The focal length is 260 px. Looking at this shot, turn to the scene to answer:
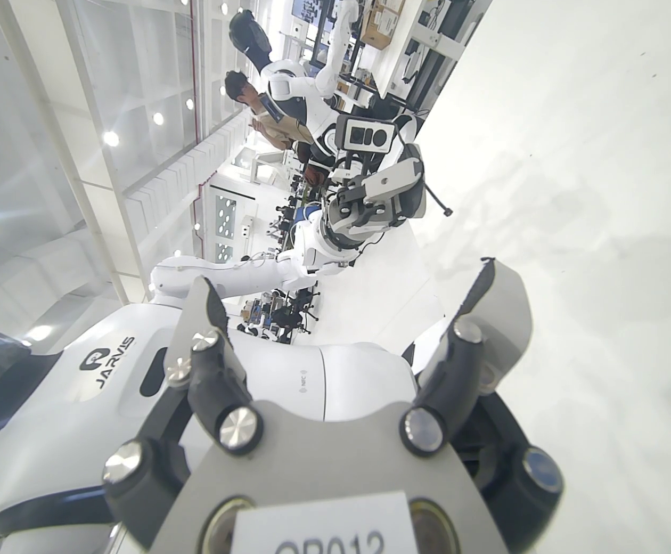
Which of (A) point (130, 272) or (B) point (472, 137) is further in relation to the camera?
(A) point (130, 272)

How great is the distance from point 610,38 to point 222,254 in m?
6.87

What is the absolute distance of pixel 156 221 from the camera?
4951 mm

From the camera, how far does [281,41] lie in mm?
4133

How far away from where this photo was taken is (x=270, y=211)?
5.86 metres

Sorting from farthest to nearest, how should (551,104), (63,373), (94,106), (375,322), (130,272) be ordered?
(130,272) → (94,106) → (375,322) → (63,373) → (551,104)

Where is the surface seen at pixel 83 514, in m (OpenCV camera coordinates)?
(-0.308, 0.289, 0.305)

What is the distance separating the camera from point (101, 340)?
0.37 m

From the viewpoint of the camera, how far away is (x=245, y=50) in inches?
52.19

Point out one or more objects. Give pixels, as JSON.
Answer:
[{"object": "zip tie", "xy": [435, 198]}]

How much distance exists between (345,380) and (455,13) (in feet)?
8.74

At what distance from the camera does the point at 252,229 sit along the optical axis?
238.25 inches

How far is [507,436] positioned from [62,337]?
6717mm

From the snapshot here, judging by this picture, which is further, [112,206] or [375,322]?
[112,206]

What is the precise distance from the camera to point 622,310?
0.17 meters

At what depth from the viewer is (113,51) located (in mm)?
3519

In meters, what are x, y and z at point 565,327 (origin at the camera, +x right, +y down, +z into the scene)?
(0.190, 0.041, 0.195)

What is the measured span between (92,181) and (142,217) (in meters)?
0.89
